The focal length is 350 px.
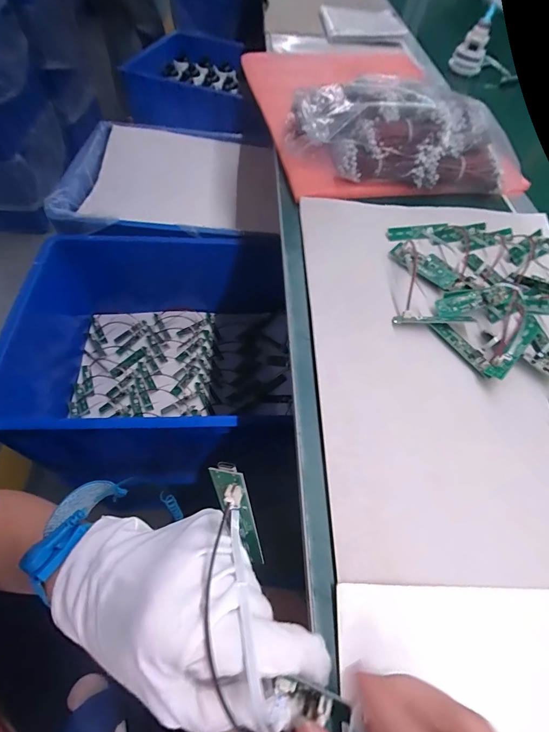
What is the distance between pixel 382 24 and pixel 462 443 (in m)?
1.424

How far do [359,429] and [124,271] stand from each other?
0.685 metres

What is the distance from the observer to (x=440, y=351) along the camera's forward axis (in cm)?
36.1

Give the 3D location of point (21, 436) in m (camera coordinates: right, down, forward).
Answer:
(-0.361, 0.102, 0.489)

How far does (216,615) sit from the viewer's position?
0.433 ft

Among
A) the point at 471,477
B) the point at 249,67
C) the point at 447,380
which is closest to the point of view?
the point at 471,477

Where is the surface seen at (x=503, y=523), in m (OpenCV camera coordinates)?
(0.187, 0.130, 0.279)

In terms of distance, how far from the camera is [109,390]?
72.0cm

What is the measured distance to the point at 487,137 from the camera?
533 mm

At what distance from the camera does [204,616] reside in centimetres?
13.0

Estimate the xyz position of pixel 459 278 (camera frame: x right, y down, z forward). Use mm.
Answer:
(217, -102, 414)

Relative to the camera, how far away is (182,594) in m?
0.134

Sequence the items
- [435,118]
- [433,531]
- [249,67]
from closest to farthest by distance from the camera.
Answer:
[433,531] → [435,118] → [249,67]

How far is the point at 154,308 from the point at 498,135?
739 mm

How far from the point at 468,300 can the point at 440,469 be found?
7.78 inches

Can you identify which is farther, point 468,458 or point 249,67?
point 249,67

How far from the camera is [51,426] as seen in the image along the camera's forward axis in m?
0.472

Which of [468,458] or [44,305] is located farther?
[44,305]

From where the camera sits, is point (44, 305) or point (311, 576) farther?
point (44, 305)

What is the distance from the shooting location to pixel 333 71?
29.27 inches

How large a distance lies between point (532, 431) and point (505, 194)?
1.305 feet

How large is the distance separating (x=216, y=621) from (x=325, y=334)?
27.8cm

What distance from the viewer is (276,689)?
131mm
